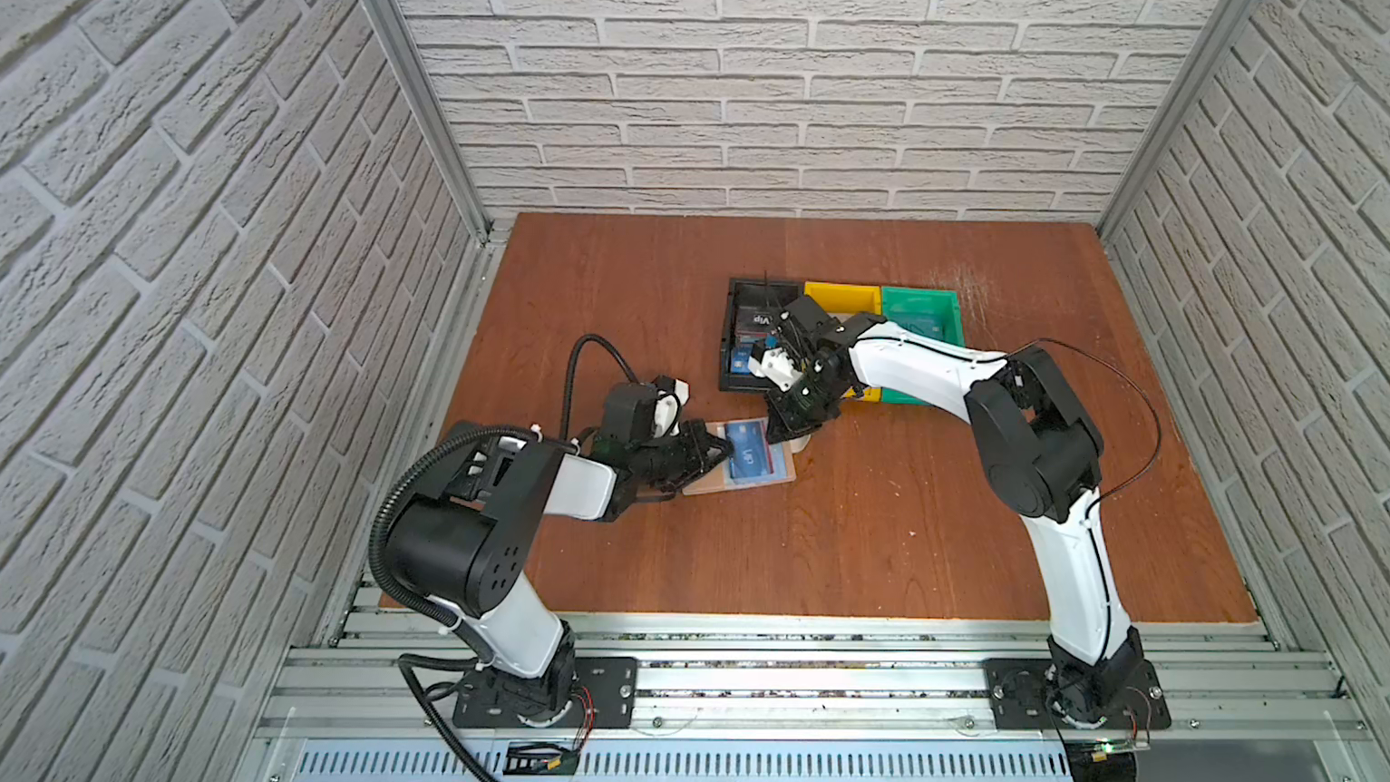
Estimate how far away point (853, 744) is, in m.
0.75
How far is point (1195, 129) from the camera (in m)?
1.05
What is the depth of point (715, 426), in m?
0.97
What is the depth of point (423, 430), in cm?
99.1
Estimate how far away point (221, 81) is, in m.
0.66
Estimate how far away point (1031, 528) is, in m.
0.62
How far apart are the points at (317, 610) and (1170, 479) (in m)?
1.16
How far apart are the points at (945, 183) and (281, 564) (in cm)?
112.7
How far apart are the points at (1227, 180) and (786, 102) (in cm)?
67.5
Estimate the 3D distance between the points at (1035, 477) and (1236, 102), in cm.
75.4
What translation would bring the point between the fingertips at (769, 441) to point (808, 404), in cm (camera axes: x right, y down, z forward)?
5.0, -7.1, -10.1
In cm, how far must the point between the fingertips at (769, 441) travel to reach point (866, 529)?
18.1
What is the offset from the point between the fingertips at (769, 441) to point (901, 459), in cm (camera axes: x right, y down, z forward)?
19.2, 2.5, -0.4
